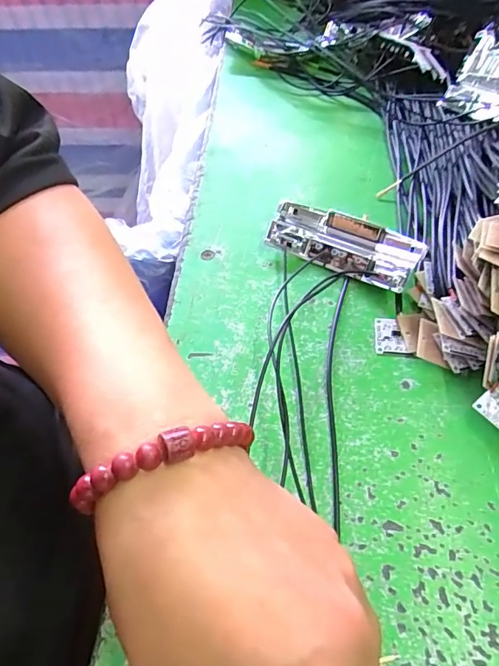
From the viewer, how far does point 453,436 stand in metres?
0.241

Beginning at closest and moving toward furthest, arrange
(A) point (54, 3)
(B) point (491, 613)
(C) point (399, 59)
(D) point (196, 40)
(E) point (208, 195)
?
(B) point (491, 613), (E) point (208, 195), (C) point (399, 59), (D) point (196, 40), (A) point (54, 3)

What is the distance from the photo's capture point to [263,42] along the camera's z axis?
0.449 m

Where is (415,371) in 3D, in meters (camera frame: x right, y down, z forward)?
(0.094, 0.022, 0.262)

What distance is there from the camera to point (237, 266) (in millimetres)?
313

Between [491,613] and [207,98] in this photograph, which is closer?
[491,613]

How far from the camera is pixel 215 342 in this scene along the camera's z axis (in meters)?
0.278

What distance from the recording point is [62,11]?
0.790 m

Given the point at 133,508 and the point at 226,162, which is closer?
the point at 133,508

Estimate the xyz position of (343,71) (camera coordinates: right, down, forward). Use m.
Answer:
(0.084, -0.232, 0.413)

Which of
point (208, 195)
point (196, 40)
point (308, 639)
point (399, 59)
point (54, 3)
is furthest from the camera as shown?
point (54, 3)

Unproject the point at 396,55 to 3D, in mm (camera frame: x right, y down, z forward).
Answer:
(128, -241, 403)

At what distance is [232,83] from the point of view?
0.447 m

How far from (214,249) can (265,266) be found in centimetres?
3.8

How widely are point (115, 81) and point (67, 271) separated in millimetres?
830

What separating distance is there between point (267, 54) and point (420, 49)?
5.48 inches

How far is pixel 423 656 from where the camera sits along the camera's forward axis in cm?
19.1

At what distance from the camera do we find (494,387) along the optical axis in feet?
0.779

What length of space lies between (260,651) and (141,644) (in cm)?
3.6

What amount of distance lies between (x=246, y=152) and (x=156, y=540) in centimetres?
32.5

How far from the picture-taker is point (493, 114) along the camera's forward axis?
1.094 feet

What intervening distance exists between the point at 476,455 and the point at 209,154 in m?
0.293

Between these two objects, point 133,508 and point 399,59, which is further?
point 399,59
